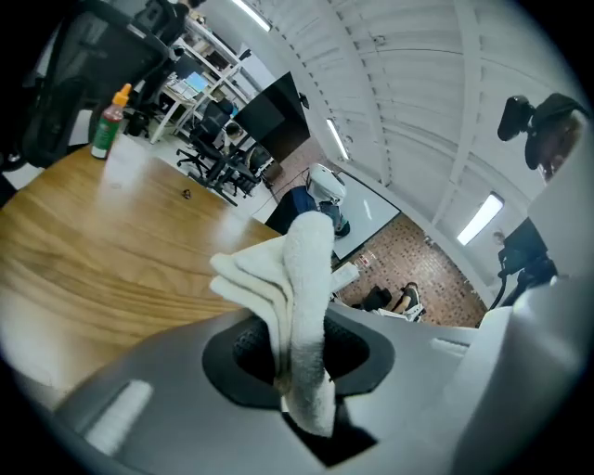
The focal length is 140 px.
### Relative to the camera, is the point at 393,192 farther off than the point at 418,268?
Yes

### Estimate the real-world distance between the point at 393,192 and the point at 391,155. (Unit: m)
0.98

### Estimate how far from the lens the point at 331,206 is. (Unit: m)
1.18

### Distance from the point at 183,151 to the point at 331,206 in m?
2.41

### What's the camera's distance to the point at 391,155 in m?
2.42

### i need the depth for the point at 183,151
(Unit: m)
1.66

